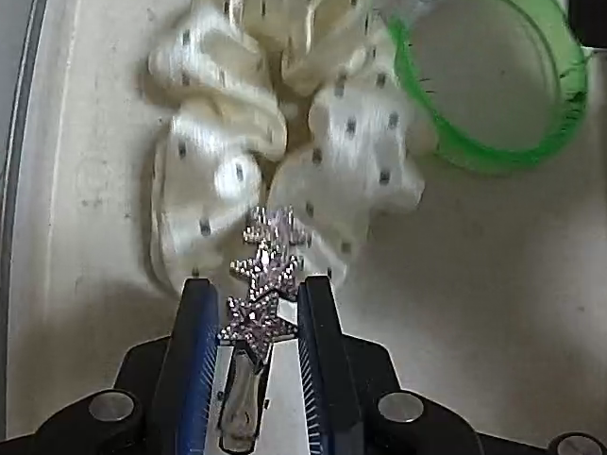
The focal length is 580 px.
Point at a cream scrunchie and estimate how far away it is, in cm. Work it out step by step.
Location: (296, 5)
Endpoints: (175, 112), (416, 105)
Size in pixels = √((416 − 175)² + (112 − 105)²) = 241 px
Physical size ≈ 6.1 cm
Depth = focal length × physical size / size in pixels = 580 × 6.1 / 241 = 14.7 cm
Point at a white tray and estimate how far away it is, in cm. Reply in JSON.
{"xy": [543, 299], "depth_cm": 17.0}
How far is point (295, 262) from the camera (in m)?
0.137
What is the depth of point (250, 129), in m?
0.143
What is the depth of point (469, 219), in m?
0.174
